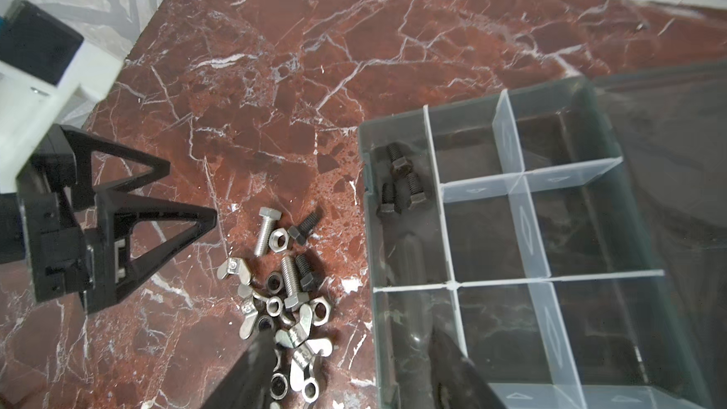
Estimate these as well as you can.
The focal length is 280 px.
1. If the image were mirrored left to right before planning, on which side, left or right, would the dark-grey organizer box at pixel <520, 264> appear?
Left
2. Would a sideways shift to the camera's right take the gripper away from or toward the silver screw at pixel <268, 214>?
Away from
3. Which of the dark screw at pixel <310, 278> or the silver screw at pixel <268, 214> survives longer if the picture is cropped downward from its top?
The dark screw
